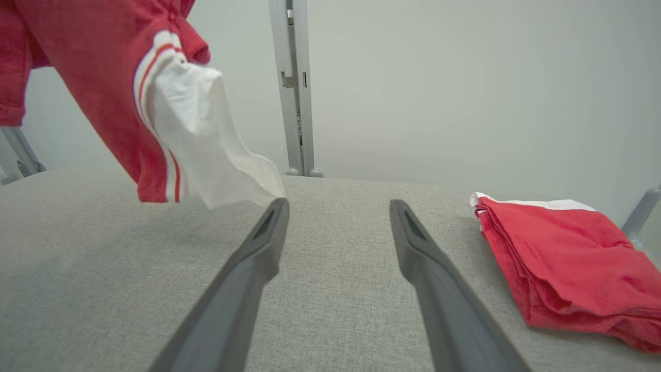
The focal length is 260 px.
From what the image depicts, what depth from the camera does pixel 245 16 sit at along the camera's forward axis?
1.898 feet

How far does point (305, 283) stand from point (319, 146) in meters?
0.52

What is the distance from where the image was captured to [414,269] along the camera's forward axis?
0.08 metres

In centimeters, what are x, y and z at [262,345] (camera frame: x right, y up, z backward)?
(-5.1, -12.1, -19.0)

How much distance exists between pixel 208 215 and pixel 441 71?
566 millimetres

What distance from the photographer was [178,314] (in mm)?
211

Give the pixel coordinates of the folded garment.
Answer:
[563,258]

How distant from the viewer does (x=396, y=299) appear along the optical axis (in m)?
0.22

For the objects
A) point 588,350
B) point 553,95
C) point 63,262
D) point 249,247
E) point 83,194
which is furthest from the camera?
point 553,95

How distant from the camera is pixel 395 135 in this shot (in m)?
0.66

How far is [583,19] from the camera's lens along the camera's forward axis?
486 millimetres

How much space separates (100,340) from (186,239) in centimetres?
11.4

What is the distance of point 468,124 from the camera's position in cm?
62.1

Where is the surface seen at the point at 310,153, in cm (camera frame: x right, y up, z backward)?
(-5.4, 9.0, -72.7)

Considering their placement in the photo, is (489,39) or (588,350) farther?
(489,39)

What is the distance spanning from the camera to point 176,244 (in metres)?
0.28

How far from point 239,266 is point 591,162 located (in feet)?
2.89

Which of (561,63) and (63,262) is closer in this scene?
(63,262)

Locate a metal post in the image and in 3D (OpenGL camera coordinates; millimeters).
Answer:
[292,77], at (-94, 269, -634)
